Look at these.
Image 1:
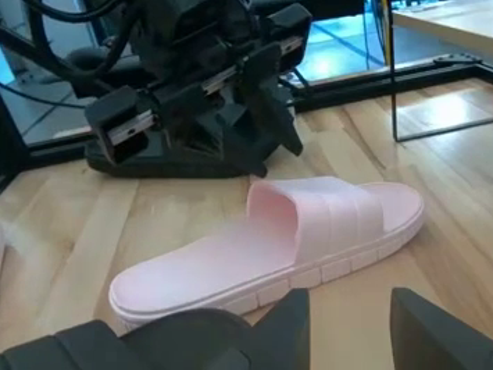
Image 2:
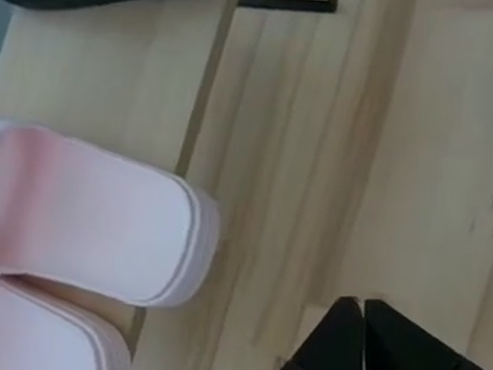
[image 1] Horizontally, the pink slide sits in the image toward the right.
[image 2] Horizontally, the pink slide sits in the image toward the left.
